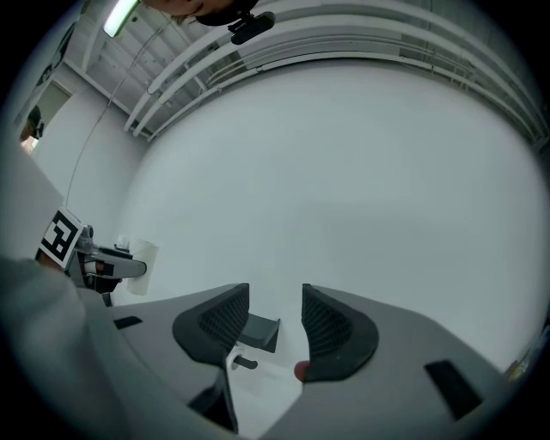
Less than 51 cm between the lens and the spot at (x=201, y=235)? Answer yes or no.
Yes.
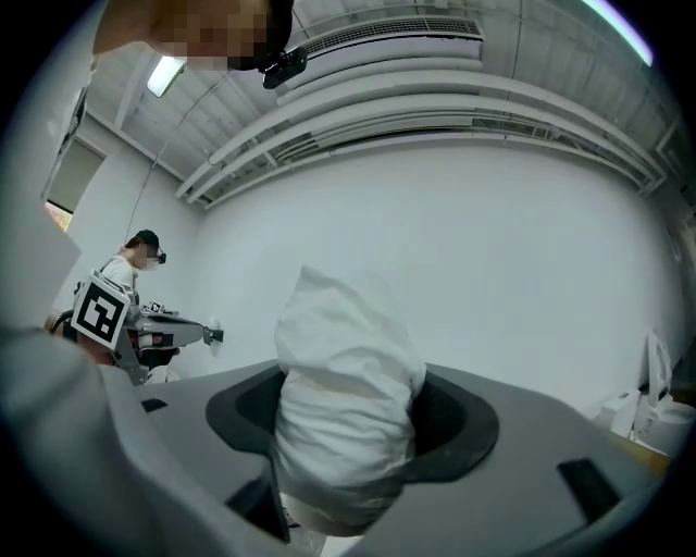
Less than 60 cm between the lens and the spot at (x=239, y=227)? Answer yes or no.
No.
